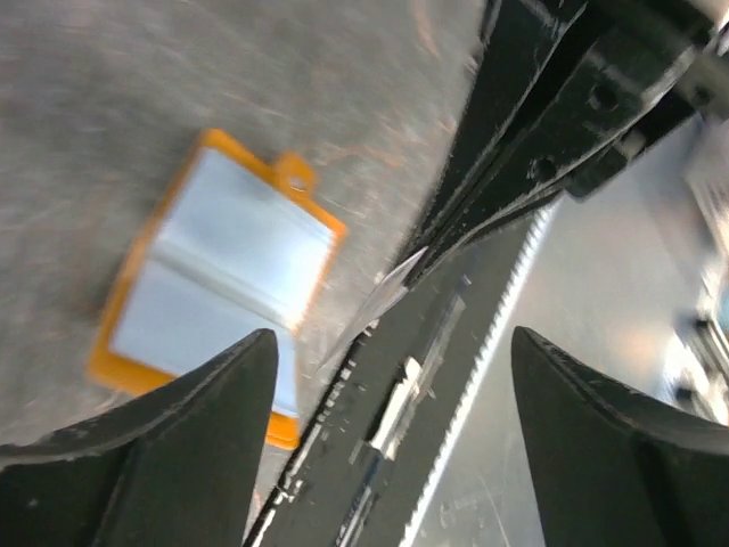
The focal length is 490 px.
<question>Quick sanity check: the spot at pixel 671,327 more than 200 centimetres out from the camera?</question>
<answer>No.</answer>
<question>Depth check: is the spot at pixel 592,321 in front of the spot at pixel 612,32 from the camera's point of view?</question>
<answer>No.</answer>
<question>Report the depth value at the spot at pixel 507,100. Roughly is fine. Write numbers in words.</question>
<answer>Fifteen centimetres.</answer>
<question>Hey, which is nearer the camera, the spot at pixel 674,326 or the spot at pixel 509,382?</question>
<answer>The spot at pixel 509,382.</answer>
